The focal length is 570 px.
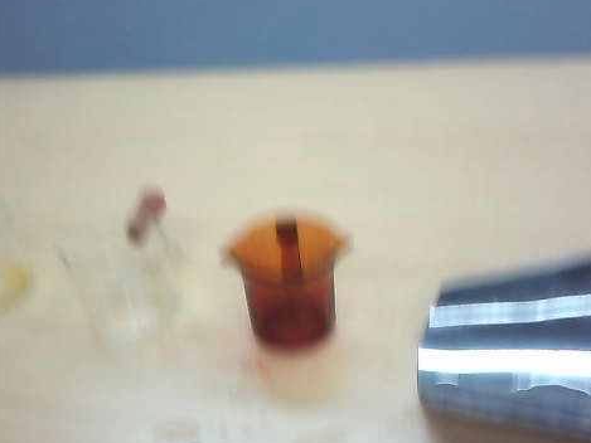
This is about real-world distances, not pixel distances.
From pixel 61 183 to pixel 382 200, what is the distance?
28.6 cm

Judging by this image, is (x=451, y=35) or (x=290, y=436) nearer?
(x=290, y=436)

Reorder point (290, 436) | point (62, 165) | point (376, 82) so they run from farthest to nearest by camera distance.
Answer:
point (376, 82) > point (62, 165) > point (290, 436)

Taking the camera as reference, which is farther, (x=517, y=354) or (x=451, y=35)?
(x=451, y=35)

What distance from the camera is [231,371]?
0.307m

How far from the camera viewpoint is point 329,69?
2.256 ft

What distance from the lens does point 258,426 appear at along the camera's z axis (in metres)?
0.276

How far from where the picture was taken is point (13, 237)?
0.440m

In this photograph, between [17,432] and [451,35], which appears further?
[451,35]

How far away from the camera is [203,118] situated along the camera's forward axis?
602 mm

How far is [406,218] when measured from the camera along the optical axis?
42.0 centimetres

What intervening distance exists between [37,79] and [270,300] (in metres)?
0.607

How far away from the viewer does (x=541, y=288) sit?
1.012ft

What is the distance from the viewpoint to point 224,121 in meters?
0.592

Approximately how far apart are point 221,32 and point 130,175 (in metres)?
0.274

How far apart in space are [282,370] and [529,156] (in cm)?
29.3

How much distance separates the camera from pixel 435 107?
0.574m

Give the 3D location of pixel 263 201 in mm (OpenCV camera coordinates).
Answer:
(-25, -15, 454)

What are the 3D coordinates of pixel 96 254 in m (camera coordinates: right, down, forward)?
(-0.145, 0.024, 0.411)

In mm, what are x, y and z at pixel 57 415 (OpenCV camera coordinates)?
(-124, 101, 289)

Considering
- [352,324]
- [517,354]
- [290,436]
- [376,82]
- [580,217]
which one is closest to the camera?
[290,436]

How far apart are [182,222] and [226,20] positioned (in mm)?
348

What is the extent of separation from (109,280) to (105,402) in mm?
108
